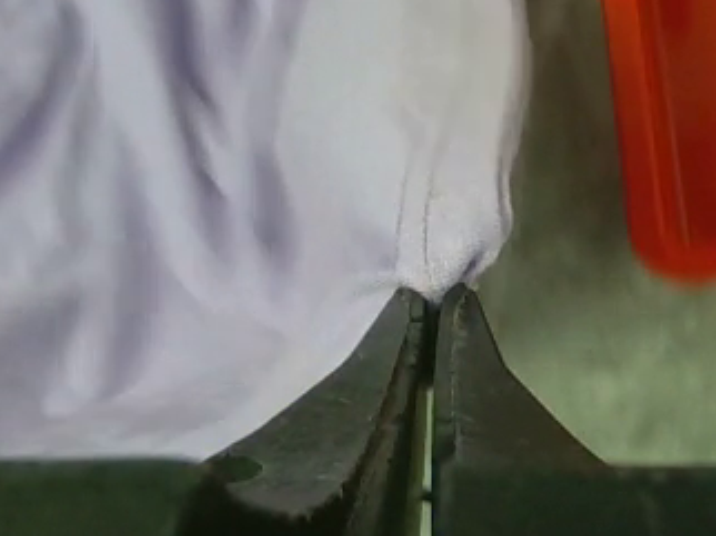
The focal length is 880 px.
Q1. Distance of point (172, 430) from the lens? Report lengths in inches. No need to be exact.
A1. roughly 18 in

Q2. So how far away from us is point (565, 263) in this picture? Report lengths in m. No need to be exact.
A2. roughly 0.41 m

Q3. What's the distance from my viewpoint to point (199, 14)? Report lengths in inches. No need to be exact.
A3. roughly 20 in

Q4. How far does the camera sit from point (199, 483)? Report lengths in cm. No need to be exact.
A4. roughly 4 cm

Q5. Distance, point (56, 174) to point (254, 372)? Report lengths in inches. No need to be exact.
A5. roughly 7 in

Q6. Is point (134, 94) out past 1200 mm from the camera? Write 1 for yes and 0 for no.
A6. 0

